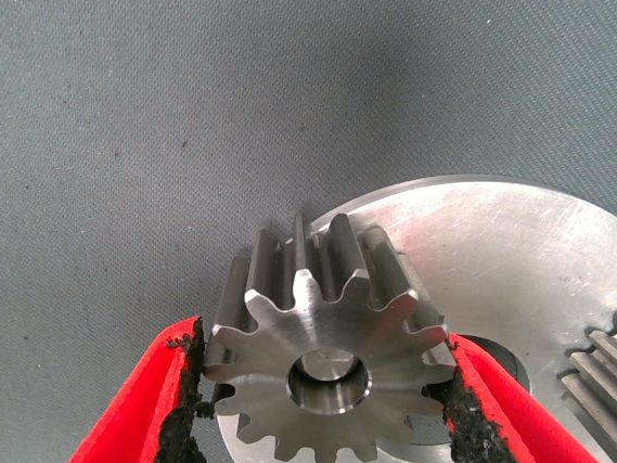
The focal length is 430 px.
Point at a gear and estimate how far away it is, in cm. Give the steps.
Location: (326, 347)
Edge pixels: (219, 309), (449, 378)
Size in pixels = √((449 - 219)² + (378 - 309)²) = 240 px
True size ≈ 4.6 cm
Distance = focal length · true size / size in pixels = 430 · 4.6 / 240 = 8.2 cm
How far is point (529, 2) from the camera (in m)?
0.094
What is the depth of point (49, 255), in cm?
12.0
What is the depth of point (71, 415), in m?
0.143
